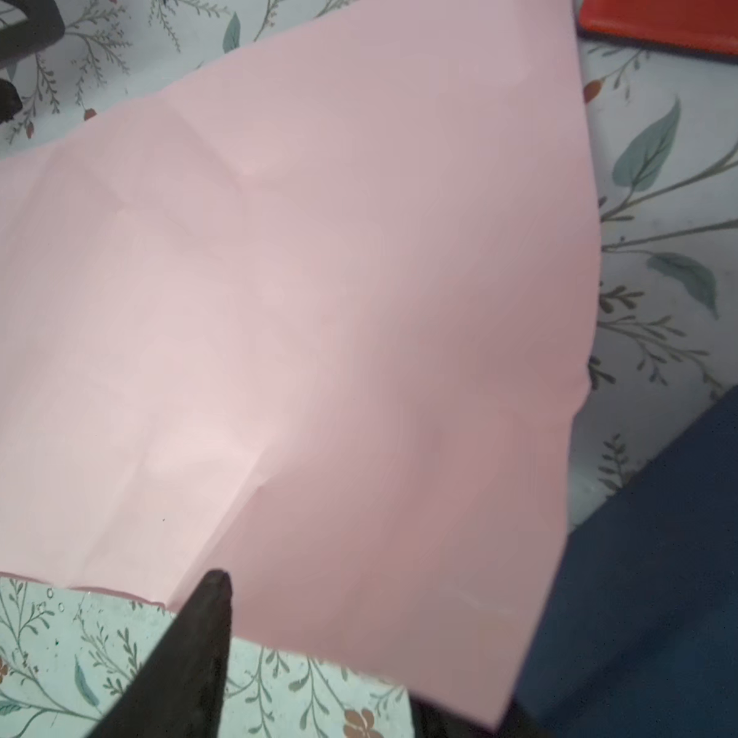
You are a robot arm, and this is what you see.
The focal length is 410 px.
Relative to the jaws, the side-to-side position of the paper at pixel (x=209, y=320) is 5.4 centimetres left.
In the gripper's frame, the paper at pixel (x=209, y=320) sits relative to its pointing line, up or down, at 0.7 centimetres up.
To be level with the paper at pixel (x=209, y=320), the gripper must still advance 14.0 centimetres.
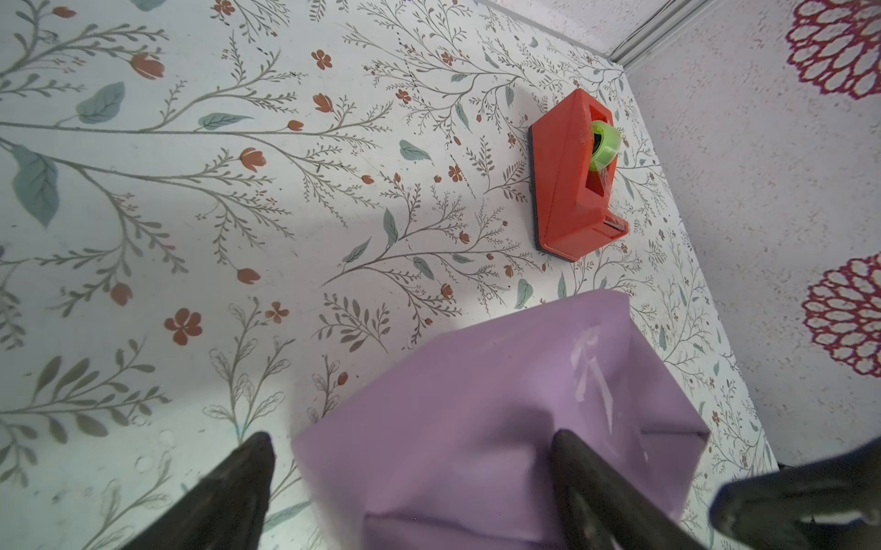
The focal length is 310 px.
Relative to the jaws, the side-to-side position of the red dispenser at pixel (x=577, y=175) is 16.1 centimetres right.
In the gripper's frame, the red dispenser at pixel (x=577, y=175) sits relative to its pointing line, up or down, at 3.2 centimetres up.
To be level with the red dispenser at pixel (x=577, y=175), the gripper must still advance 24.1 centimetres.
